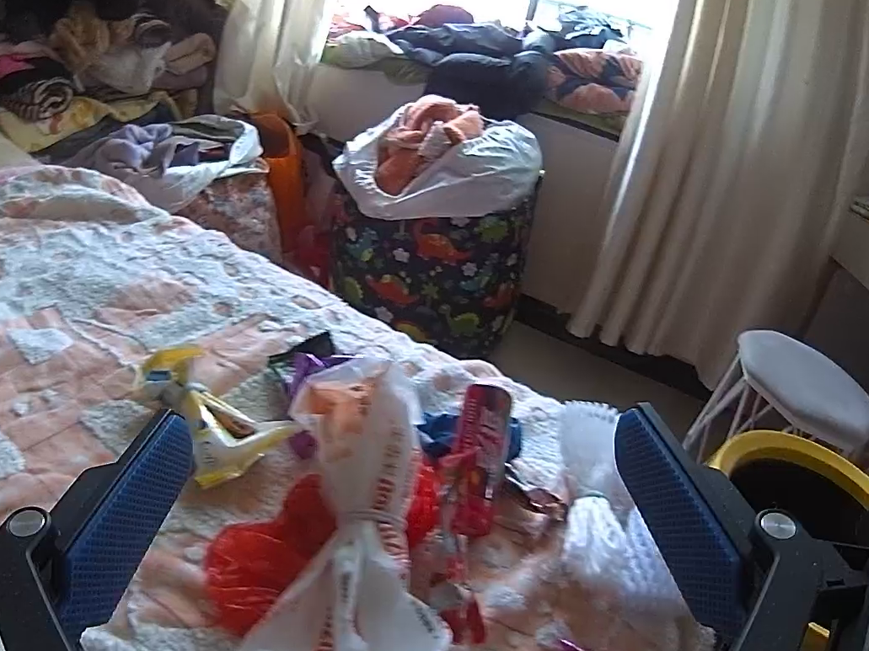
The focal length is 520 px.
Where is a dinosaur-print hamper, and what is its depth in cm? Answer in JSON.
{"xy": [446, 281], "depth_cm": 121.6}
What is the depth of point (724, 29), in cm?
99.0
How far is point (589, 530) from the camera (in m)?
0.247
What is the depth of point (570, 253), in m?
1.449
